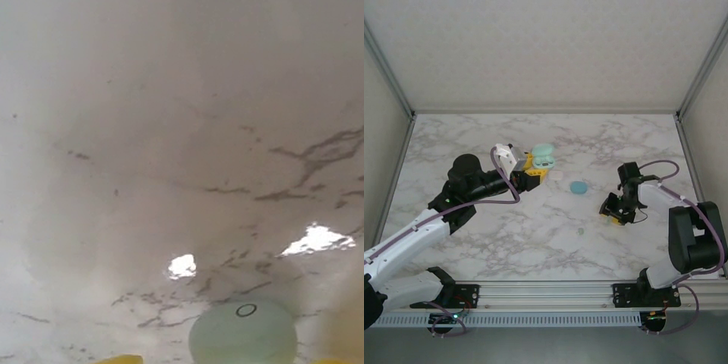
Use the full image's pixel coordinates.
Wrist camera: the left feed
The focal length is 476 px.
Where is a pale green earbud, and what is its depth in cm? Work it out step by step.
Pixel: (243, 342)
Opposite edges: (189, 346), (297, 340)
Apparent size = √((297 - 189)² + (346 - 340)²) = 108 px
Physical size ≈ 2.3 cm
Depth = focal length × physical size / apparent size = 476 × 2.3 / 108 = 10.1 cm
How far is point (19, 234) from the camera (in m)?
0.109
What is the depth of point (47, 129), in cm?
9.2
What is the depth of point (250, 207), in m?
0.086
